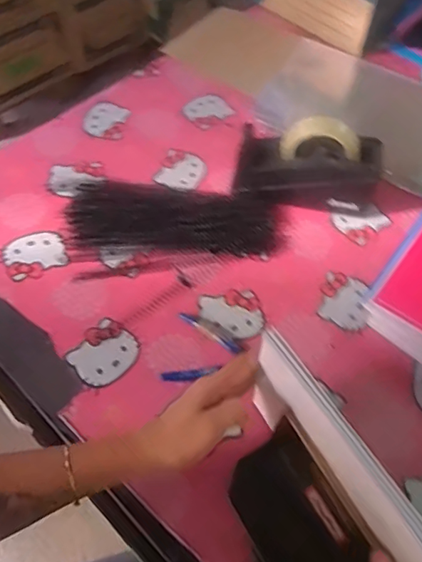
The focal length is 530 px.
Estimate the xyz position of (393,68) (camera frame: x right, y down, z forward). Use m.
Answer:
(0.346, -0.405, 0.965)

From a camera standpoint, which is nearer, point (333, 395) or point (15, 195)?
point (333, 395)

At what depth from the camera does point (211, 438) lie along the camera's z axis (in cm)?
44.8

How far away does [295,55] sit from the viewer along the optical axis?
3.204 feet

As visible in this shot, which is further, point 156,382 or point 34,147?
point 34,147

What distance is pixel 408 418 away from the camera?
2.036ft

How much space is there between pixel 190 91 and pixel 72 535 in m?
1.140

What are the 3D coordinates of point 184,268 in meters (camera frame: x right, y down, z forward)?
(-0.036, -0.019, 0.717)

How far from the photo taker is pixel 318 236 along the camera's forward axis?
2.463 feet

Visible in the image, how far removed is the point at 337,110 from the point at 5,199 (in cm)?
63.6

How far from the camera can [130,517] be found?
555 millimetres

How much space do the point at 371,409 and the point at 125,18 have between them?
2010 millimetres

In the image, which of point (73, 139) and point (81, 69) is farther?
point (81, 69)

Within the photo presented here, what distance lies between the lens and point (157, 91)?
0.916 metres

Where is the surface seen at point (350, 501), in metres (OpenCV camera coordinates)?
(0.122, 0.192, 0.463)

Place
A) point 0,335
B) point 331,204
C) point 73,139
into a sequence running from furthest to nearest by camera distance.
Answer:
point 73,139 > point 331,204 > point 0,335

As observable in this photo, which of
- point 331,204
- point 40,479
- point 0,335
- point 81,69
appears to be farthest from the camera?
point 81,69

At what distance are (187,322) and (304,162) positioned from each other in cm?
27.8

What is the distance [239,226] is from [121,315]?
20.5cm

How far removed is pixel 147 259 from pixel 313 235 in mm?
239

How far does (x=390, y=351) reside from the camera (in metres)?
0.661

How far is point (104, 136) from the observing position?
0.848m

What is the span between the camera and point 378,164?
718mm
